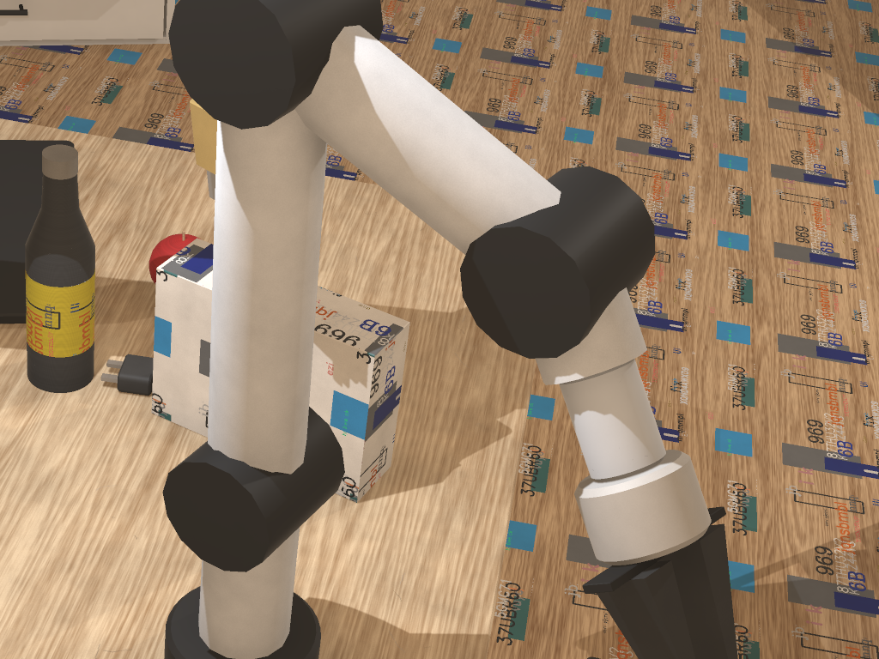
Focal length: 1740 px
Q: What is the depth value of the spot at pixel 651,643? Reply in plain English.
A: Depth: 1.08 m.
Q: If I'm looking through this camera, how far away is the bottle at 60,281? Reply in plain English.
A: About 1.51 m from the camera.
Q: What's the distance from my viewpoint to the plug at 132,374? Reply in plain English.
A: It's roughly 1.57 m from the lens.
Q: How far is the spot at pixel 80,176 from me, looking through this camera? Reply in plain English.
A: 1.89 m.
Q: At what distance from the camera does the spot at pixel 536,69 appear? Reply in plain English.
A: The spot at pixel 536,69 sits about 3.66 m away.
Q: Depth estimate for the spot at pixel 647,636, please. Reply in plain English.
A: Somewhere near 1.08 m.
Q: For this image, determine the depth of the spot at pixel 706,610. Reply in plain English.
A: Looks like 1.11 m.
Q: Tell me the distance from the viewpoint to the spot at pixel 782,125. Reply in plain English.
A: About 3.58 m from the camera.
